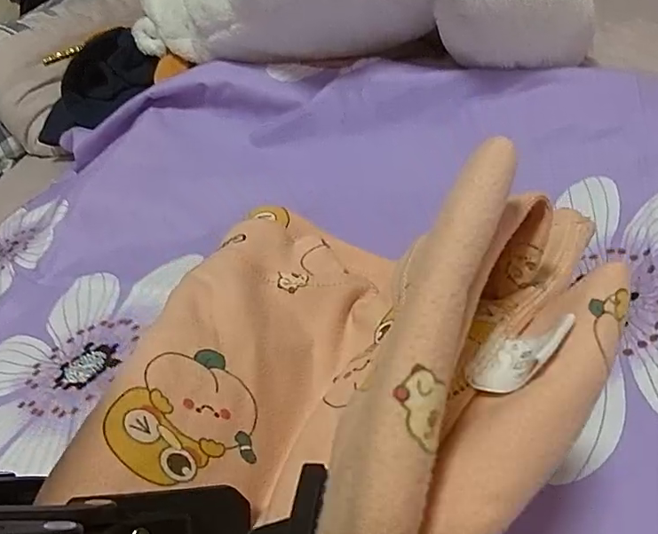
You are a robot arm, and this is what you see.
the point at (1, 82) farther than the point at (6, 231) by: 19.8 centimeters
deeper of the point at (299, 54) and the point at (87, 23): The point at (87, 23)
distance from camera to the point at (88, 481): 13.8 centimeters
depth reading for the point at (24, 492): 14.7 centimeters
